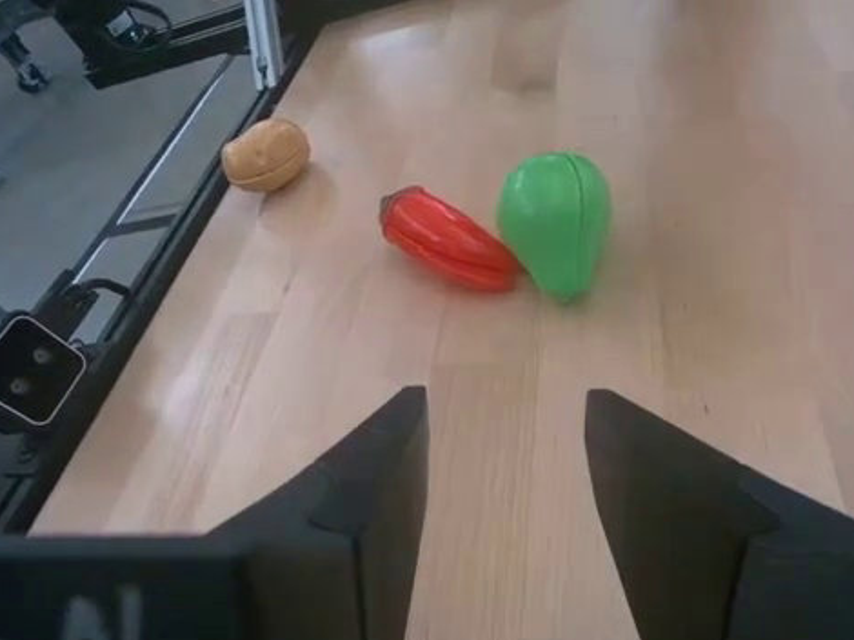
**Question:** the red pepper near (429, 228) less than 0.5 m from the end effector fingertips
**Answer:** Yep

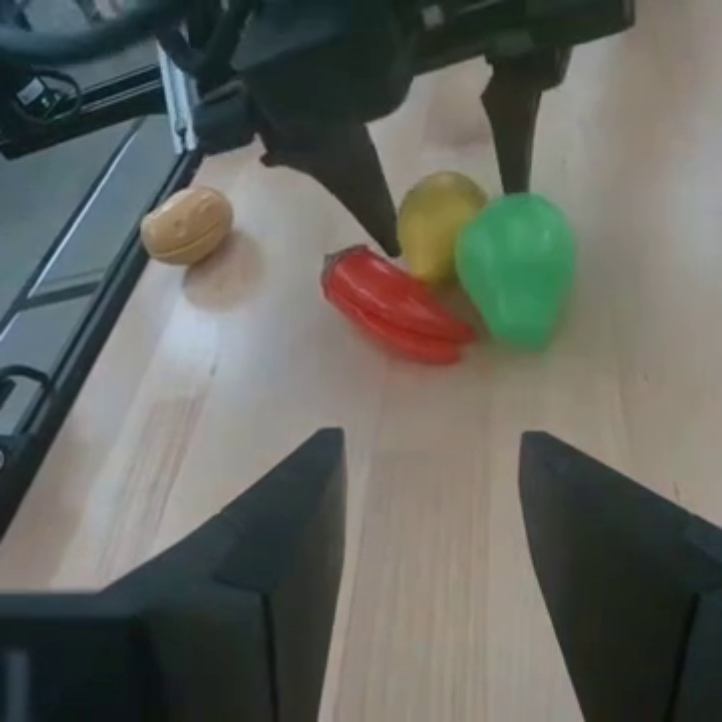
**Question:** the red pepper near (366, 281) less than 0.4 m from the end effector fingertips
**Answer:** Yep

